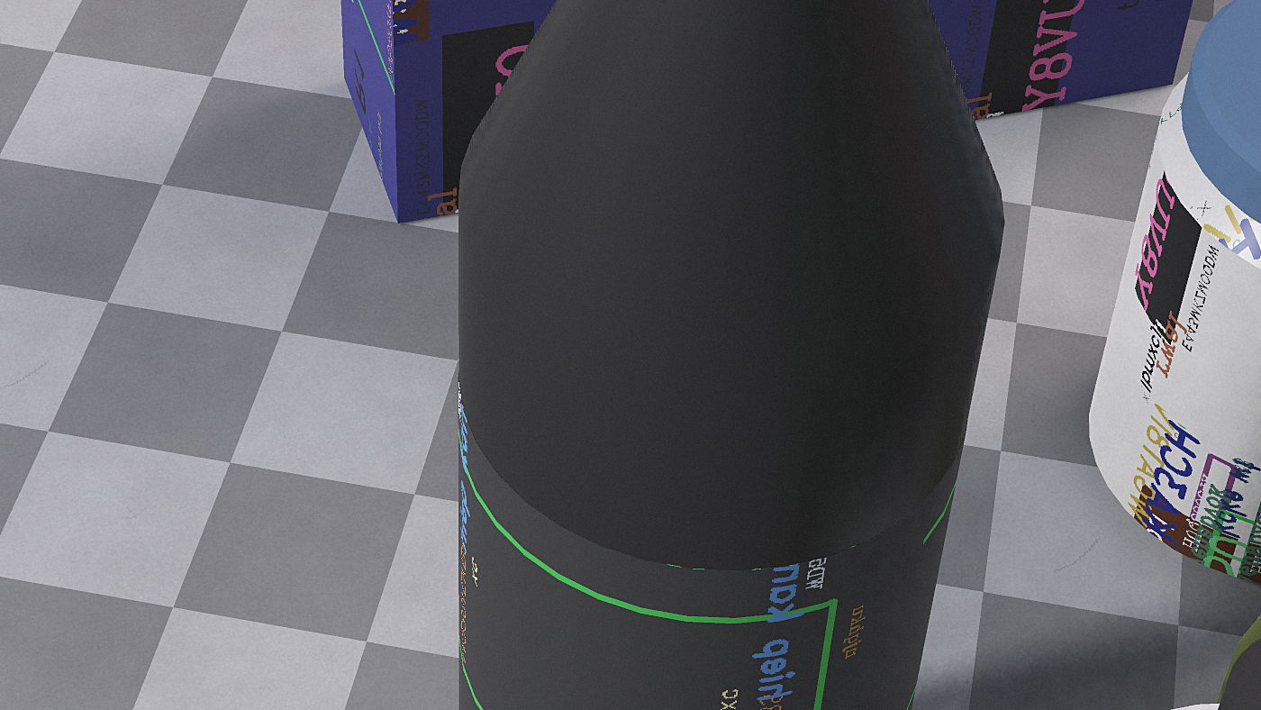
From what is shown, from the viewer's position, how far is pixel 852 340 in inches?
13.78

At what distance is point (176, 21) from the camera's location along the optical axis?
2.259 feet

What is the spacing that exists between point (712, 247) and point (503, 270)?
3.2 cm

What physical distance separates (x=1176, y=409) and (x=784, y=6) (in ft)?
0.80

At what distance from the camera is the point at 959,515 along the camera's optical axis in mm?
584

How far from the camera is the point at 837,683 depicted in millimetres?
403

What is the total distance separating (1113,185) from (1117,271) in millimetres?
31

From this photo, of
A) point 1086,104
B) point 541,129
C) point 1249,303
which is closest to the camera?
point 541,129

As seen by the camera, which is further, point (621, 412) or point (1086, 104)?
point (1086, 104)

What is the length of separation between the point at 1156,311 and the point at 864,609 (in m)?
0.17

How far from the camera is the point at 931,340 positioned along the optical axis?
357 millimetres

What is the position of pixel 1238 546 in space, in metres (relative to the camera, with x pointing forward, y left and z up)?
(0.561, -0.126, -0.040)

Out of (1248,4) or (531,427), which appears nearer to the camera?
(531,427)

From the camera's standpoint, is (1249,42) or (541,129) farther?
(1249,42)

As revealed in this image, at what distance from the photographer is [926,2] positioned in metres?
0.35

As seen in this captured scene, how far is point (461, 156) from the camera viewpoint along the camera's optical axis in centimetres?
63.0

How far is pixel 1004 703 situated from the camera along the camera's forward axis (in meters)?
0.55

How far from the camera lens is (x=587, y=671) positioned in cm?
39.9

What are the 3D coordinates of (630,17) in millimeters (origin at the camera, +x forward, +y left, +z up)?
(337, 0, 42)

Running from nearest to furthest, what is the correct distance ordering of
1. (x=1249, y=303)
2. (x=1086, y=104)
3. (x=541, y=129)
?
1. (x=541, y=129)
2. (x=1249, y=303)
3. (x=1086, y=104)

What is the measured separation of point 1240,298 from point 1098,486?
8.3cm

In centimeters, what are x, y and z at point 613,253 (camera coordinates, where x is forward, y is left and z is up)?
(34.7, 0.2, 1.3)

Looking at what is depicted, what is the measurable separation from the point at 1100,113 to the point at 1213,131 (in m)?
0.17
